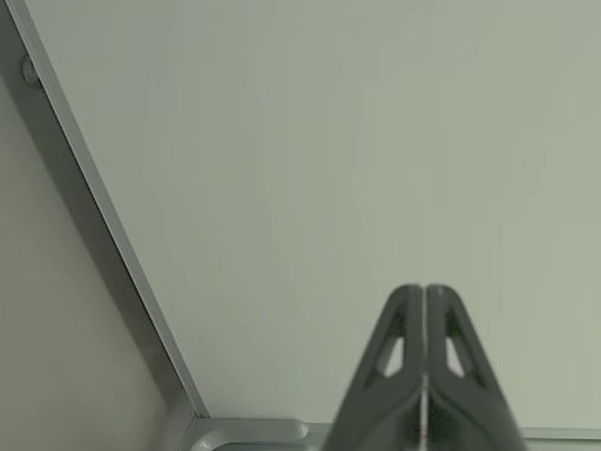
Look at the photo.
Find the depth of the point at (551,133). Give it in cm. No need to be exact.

54cm.

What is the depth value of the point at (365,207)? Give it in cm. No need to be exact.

Approximately 65cm.

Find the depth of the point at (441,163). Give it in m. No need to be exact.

Somewhere near 0.60m.

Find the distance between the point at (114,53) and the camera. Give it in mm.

That's 626mm.

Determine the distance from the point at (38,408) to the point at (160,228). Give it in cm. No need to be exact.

roughly 26cm

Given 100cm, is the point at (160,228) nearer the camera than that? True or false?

True.

